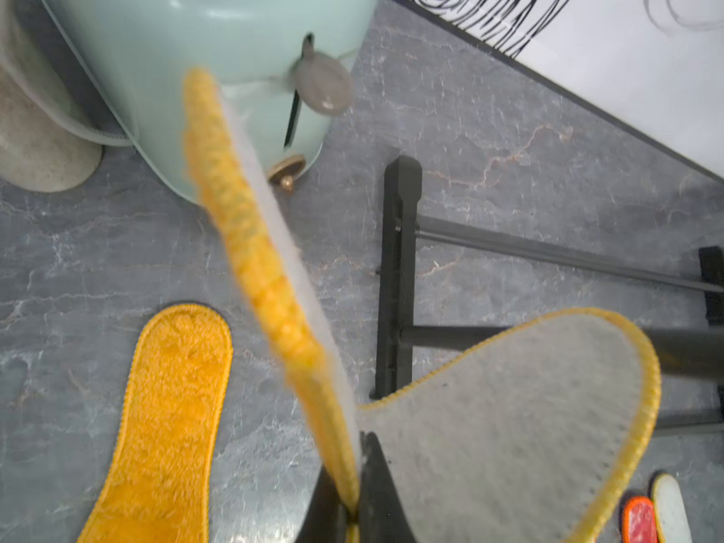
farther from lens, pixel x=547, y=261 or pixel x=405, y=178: pixel x=547, y=261
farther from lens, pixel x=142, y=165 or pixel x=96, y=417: pixel x=142, y=165
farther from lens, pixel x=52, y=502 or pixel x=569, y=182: pixel x=569, y=182
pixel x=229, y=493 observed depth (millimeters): 215
